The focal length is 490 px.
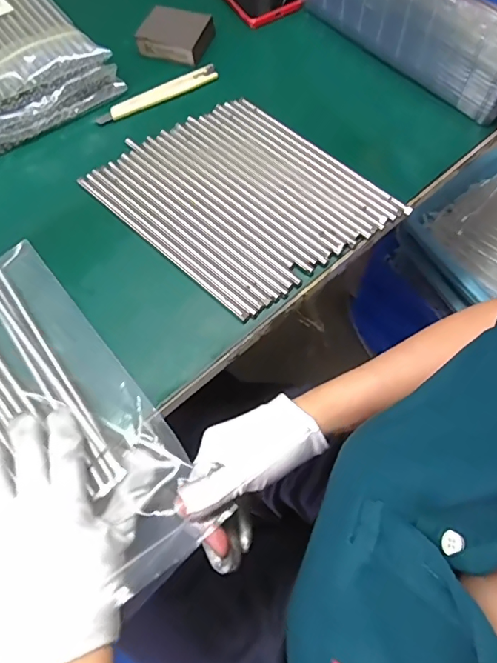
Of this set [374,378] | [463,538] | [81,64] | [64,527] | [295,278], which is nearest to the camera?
[463,538]

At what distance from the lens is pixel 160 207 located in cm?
45.7

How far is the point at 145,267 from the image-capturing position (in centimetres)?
43.8

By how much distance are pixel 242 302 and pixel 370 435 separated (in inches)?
6.65

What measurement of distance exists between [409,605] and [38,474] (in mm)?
253

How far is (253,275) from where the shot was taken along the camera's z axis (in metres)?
0.427

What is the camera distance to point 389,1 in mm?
459

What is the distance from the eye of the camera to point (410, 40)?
0.478 m

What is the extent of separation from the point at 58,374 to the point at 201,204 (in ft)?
0.645

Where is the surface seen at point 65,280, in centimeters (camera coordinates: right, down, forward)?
(-15.9, -4.6, 43.2)

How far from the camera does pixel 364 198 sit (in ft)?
1.481

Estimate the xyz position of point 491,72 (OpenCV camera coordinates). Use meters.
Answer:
(0.234, -0.250, 0.438)

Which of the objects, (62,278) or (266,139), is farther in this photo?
(266,139)

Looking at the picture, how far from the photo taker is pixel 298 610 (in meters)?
0.284

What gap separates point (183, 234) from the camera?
1.472ft

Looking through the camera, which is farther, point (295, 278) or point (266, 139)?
point (266, 139)

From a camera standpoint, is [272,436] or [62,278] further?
[62,278]

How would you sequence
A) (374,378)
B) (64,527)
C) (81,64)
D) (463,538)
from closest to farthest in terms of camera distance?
(463,538), (64,527), (374,378), (81,64)

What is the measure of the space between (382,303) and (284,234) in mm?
653

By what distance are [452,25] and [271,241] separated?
0.270m

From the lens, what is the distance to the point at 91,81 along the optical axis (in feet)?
1.605

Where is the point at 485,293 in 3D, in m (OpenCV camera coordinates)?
(0.375, -0.060, 0.742)

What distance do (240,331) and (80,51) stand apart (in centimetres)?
32.1
